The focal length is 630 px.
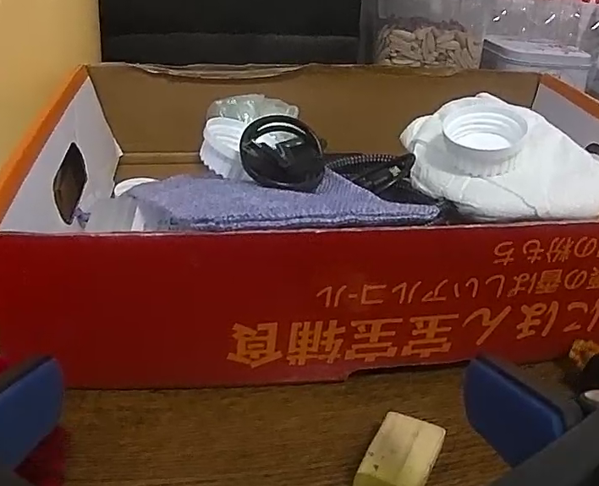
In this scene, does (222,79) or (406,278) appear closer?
(406,278)

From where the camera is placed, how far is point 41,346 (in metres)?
0.213

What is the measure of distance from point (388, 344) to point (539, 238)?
67mm

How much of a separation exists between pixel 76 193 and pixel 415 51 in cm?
35.3

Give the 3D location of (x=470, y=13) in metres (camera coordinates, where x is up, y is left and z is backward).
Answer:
(0.203, -0.156, -0.527)

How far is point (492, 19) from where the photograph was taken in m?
0.611

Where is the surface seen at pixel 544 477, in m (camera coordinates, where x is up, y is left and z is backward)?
(-0.031, -0.032, -0.074)

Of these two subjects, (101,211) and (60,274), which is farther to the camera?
(101,211)

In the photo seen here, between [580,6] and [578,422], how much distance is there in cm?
65.3

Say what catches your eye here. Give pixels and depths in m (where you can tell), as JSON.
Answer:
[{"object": "pale cork-like block", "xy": [397, 460], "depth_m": 0.193}, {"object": "purple cloth", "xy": [269, 202]}, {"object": "white crumpled container", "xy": [505, 155], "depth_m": 0.266}, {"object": "black coiled cable", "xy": [390, 176]}]

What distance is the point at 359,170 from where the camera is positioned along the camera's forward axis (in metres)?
0.326

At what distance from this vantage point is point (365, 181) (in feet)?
1.009

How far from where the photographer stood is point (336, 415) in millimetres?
226

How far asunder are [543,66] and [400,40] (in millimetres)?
148

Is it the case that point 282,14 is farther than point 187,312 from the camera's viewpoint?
Yes

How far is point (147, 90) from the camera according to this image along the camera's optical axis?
393 mm

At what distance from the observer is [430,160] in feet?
0.964

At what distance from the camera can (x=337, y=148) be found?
17.04 inches
